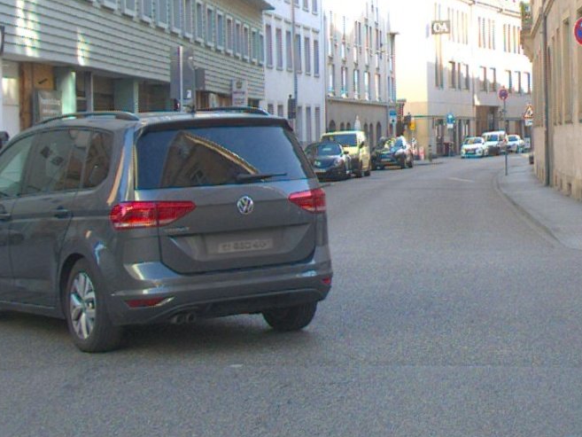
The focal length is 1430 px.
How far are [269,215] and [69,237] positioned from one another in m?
1.50

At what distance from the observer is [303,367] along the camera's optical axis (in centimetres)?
923

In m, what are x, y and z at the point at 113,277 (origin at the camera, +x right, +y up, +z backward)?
(-1.17, -0.37, -9.77)

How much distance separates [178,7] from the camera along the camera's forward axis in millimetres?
39033

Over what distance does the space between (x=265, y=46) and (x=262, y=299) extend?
46.6 m

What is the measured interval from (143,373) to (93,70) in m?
22.5

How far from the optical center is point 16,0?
24515mm

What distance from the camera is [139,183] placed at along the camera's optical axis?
9620mm

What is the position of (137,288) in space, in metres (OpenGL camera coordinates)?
(-0.99, -0.43, -9.55)

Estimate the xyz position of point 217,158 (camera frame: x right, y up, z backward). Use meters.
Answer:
(-0.50, 0.39, -9.87)

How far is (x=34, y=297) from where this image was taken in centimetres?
1121

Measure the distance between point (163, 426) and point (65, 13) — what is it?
68.9 feet

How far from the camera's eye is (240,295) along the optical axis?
966cm

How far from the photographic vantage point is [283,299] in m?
9.92

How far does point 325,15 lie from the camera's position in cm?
7145

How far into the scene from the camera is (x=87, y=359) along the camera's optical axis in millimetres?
9845
